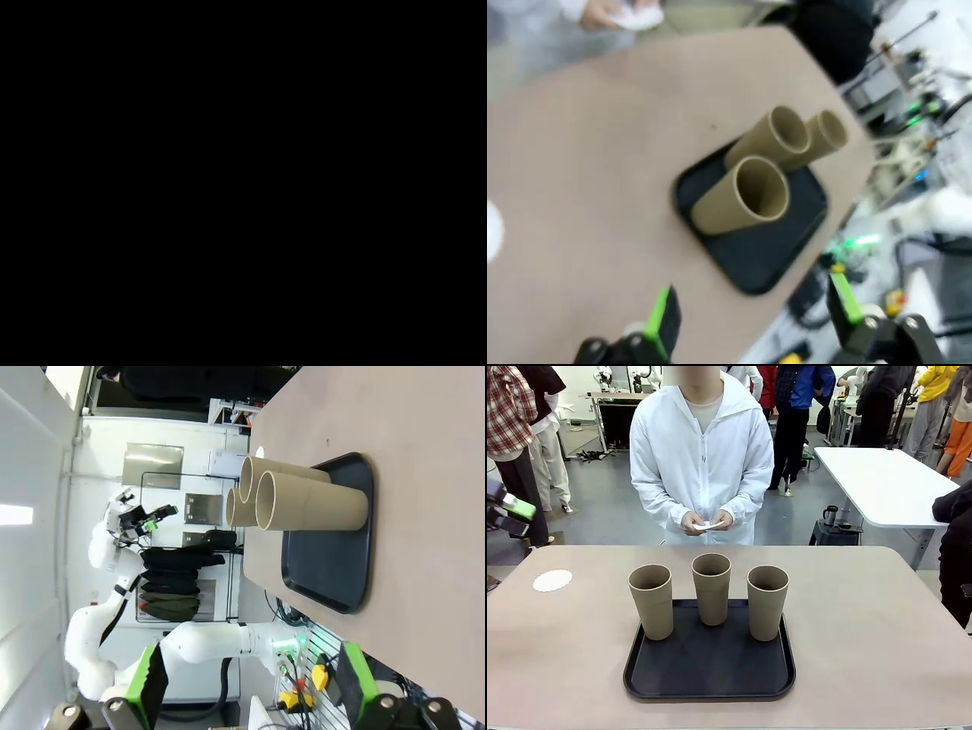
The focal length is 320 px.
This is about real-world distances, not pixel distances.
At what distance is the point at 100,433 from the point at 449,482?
14.125 feet

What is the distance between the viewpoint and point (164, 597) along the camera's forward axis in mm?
3924

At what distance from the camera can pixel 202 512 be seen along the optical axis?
14.126ft

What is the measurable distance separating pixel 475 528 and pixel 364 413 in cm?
28.3

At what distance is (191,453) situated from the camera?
416.1 centimetres

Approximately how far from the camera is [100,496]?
3.911 m

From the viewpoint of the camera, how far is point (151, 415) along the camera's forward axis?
3.931 meters

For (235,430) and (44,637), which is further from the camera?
(235,430)

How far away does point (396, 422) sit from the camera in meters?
0.402

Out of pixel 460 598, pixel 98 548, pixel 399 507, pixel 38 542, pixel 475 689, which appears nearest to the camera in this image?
pixel 475 689

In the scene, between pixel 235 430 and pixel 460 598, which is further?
pixel 235 430

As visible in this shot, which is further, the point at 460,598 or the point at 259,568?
the point at 259,568

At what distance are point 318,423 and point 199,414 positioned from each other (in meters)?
3.916

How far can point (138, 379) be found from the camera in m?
2.023

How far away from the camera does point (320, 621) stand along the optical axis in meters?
0.601

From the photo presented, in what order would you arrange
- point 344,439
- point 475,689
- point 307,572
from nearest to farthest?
1. point 475,689
2. point 344,439
3. point 307,572

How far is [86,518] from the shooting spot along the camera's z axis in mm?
3897

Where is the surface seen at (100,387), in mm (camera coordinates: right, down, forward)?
(-1896, -2172, 3694)

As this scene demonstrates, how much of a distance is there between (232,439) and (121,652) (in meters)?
3.350

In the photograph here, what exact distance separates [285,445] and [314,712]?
768 mm

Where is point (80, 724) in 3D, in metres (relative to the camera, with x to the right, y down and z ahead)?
(-0.053, 0.057, 0.084)

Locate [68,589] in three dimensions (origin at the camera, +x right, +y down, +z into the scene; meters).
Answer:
(-2.376, 0.549, 3.932)

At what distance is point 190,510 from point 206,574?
0.880 m
